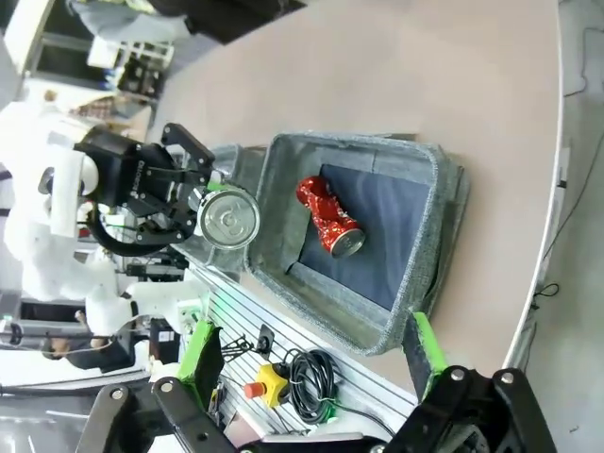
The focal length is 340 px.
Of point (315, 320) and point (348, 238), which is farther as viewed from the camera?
point (348, 238)

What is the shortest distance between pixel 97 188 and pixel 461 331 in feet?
1.355

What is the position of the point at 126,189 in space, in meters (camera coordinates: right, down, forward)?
(-0.183, -0.045, 0.324)

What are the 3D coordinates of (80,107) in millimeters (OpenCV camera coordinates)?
(-3335, -1883, 4172)

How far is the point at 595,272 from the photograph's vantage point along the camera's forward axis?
77.9cm

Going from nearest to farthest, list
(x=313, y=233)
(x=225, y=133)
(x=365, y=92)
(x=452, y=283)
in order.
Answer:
(x=452, y=283) → (x=365, y=92) → (x=313, y=233) → (x=225, y=133)

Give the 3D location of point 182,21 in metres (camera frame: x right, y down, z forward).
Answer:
(-0.495, -0.870, 1.171)

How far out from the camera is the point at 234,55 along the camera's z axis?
834 millimetres

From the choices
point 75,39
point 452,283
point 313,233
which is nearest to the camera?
point 452,283

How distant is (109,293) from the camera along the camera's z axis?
3.209 ft

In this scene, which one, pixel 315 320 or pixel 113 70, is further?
pixel 113 70

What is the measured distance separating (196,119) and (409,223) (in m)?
0.812

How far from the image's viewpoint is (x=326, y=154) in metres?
0.513

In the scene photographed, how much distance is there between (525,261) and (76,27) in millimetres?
6381

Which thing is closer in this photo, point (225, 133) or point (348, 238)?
point (348, 238)

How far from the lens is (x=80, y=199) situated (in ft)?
0.961

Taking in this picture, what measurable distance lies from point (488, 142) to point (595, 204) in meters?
0.847

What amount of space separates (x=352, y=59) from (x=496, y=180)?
0.311 metres

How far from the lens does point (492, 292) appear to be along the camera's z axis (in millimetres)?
318

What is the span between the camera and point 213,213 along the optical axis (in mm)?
299

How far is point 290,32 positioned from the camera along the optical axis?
642 millimetres

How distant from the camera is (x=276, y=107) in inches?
25.67

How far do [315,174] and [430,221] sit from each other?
0.842ft
